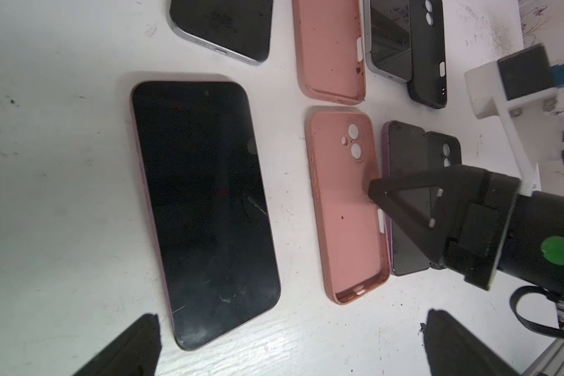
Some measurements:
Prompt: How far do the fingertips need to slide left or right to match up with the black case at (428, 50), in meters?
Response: 0.178 right

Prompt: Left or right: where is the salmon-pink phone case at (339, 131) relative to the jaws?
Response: right

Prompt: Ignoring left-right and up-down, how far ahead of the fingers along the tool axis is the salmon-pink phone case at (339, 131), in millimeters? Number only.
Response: 175

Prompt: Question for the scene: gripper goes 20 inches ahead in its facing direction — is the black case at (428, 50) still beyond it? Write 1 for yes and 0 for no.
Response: 0

